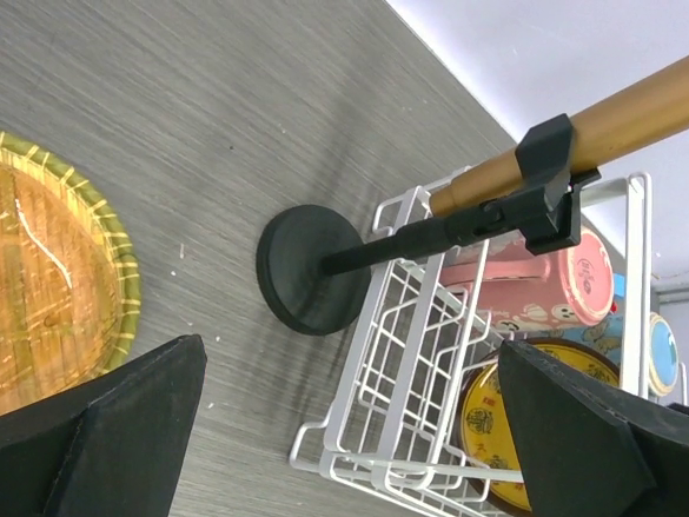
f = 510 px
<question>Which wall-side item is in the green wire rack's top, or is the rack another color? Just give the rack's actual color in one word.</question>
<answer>White</answer>
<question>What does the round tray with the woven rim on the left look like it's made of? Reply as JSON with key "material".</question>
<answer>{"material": "bamboo or wicker, with what looks like clear plastic over it"}</answer>
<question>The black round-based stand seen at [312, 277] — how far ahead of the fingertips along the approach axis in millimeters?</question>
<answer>187</answer>
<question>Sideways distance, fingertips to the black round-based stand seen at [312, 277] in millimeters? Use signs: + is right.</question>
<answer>-33</answer>
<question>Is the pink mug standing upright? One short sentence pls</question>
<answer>No, it's lying on its side.</answer>
